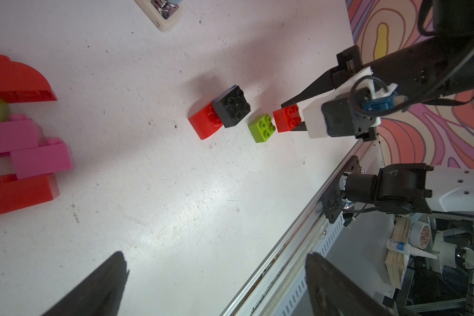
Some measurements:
### How broad is the black brick at (231,106)?
(a) 1.3 cm
(b) 6.2 cm
(c) 3.7 cm
(d) 2.2 cm
(c)

### What distance is the black brick at (231,106) from the camera at?
(a) 43.1 cm
(b) 90.8 cm
(c) 20.4 cm
(d) 9.7 cm
(c)

### Let me know the depth of the curved red brick at (203,124).
(a) 43.2 cm
(b) 22.8 cm
(b)

